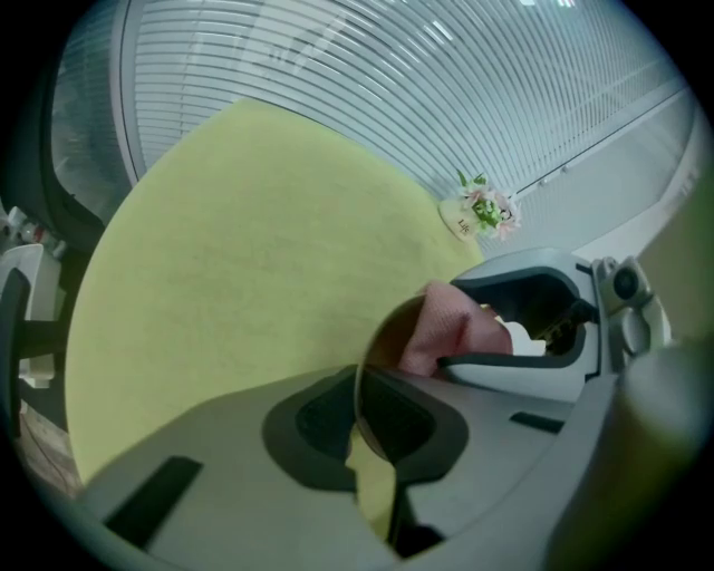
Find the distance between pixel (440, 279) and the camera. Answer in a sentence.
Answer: It's roughly 259 mm from the lens.
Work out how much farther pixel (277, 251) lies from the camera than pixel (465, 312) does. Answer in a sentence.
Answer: I'd say 34 mm.
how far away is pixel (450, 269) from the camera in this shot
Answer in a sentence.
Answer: I'd estimate 297 mm.
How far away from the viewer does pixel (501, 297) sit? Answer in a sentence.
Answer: Its depth is about 107 mm.
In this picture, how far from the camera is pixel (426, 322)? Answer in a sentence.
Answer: Its depth is about 97 mm.
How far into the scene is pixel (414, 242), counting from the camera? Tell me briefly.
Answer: Roughly 255 mm.
